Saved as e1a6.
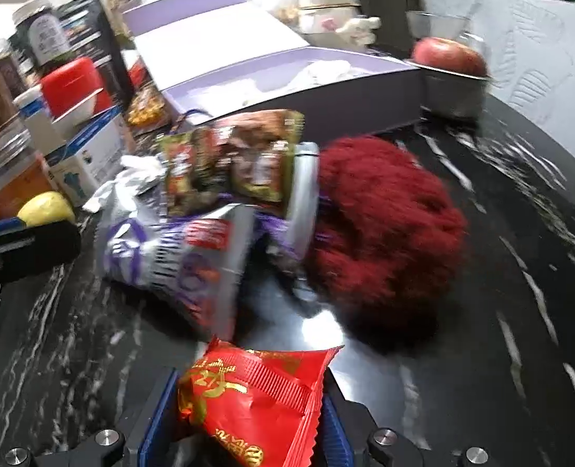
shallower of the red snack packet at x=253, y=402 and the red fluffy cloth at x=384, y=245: the red snack packet
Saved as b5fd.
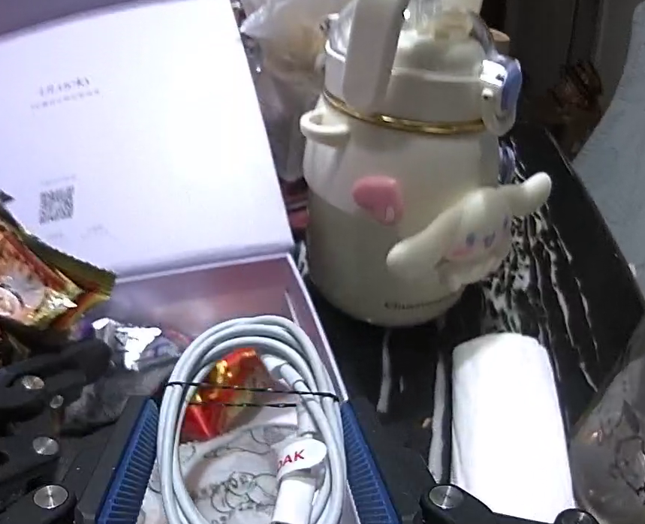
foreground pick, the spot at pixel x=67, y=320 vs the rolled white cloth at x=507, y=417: the spot at pixel x=67, y=320
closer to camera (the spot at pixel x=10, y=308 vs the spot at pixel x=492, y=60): the spot at pixel x=10, y=308
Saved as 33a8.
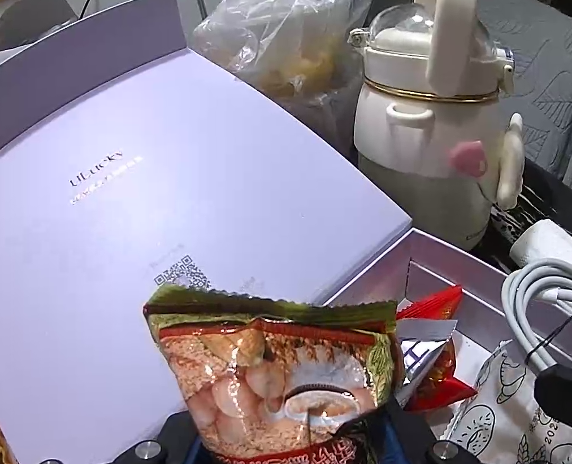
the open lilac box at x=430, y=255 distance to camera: 17.0 centimeters
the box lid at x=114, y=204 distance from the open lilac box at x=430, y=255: 16.3 centimeters
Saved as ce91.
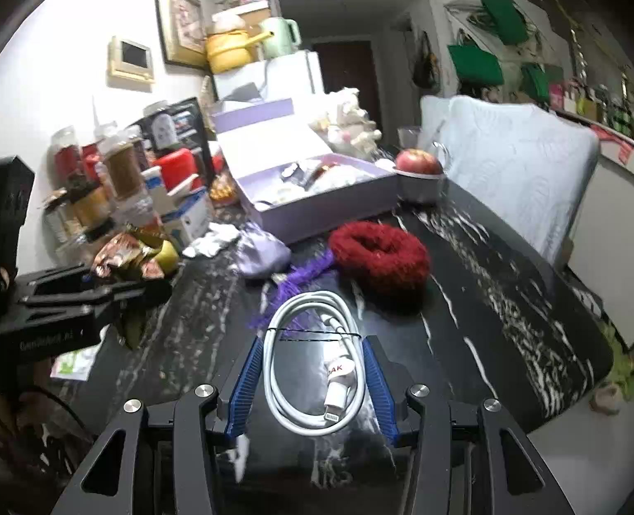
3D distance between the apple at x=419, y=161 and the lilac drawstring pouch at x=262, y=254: 26.5 centimeters
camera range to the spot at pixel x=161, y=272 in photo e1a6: 13.9 centimeters
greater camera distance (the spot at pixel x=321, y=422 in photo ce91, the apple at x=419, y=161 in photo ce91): the apple at x=419, y=161 in photo ce91
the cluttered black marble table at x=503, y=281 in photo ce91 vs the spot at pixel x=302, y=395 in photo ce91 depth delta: 5.6 centimeters
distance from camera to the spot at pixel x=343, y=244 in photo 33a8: 16.1 centimeters
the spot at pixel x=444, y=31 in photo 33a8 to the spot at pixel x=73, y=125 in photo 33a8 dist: 21.3 centimeters
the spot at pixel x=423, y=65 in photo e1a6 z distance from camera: 26.5 centimeters
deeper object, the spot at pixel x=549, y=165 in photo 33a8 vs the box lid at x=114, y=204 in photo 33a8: the spot at pixel x=549, y=165 in photo 33a8
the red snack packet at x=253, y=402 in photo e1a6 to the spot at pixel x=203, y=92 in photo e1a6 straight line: 40.7 centimeters
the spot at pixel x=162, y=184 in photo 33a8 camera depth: 16.7 centimeters
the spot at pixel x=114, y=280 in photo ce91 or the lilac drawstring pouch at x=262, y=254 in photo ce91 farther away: the lilac drawstring pouch at x=262, y=254 in photo ce91
